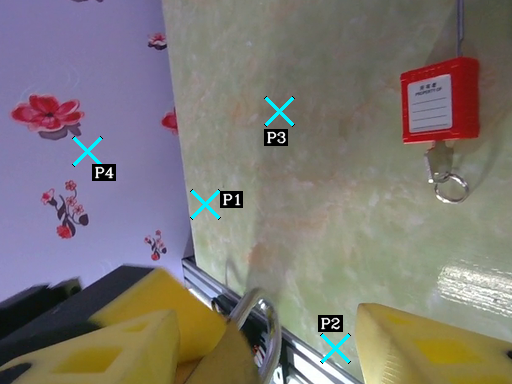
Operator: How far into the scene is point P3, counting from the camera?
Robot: Roughly 359 mm
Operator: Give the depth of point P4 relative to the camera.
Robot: Roughly 670 mm
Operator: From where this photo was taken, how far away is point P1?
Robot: Roughly 594 mm
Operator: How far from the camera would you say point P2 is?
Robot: Roughly 338 mm
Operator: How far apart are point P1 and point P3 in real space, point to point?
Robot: Roughly 284 mm
